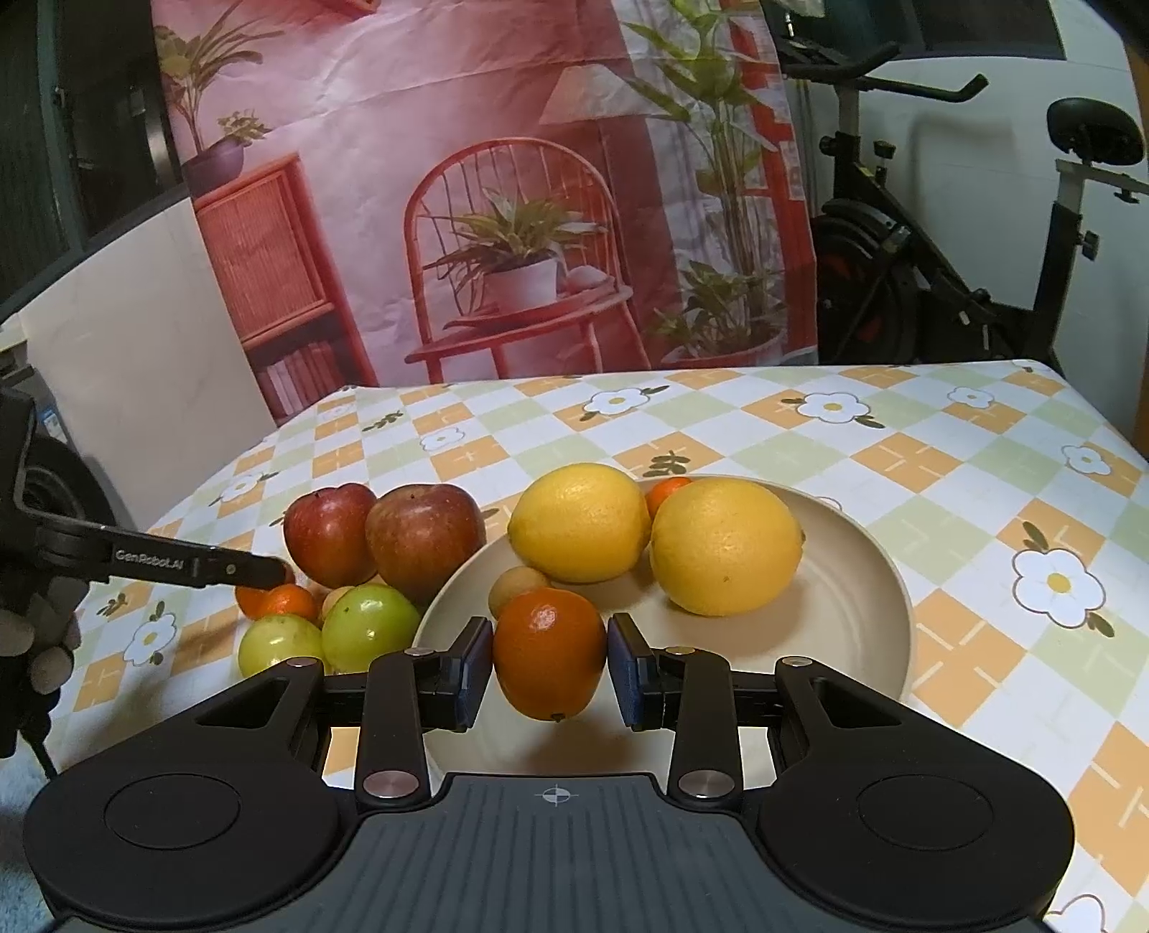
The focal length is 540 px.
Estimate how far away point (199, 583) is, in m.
0.21
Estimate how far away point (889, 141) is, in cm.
100.1
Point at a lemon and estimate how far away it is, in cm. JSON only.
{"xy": [580, 522], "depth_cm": 22.6}
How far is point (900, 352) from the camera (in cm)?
105.8
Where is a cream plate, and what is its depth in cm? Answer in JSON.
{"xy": [844, 613], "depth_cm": 18.6}
